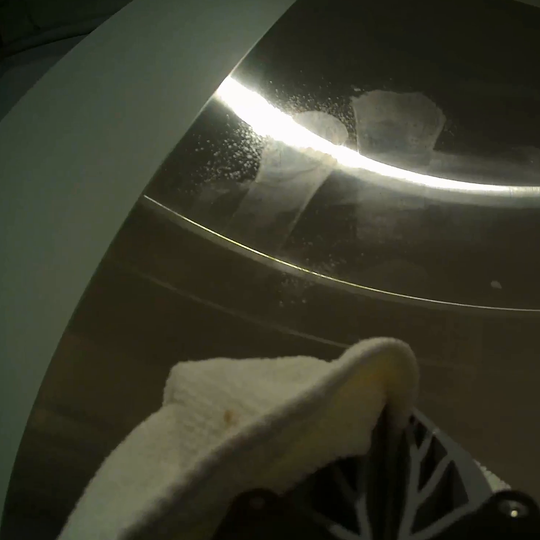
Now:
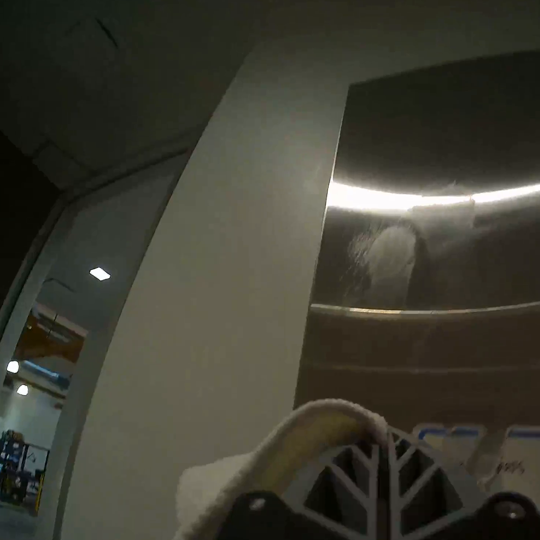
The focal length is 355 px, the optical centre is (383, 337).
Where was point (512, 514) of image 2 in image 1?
on the gripper
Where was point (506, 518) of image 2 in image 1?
on the gripper
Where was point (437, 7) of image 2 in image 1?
out of view
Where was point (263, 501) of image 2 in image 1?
on the gripper
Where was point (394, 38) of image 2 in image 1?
out of view
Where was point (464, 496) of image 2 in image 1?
on the gripper
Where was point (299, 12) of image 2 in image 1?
out of view
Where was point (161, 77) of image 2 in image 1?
out of view
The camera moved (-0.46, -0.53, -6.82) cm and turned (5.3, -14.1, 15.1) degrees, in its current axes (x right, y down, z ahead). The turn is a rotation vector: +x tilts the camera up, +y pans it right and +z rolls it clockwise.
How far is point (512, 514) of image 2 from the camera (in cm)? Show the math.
In image 1: it moves with the camera, so can't triangulate
Estimated depth ≈ 7.0 cm
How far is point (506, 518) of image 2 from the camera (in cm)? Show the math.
In image 1: it moves with the camera, so can't triangulate
Estimated depth ≈ 6.9 cm
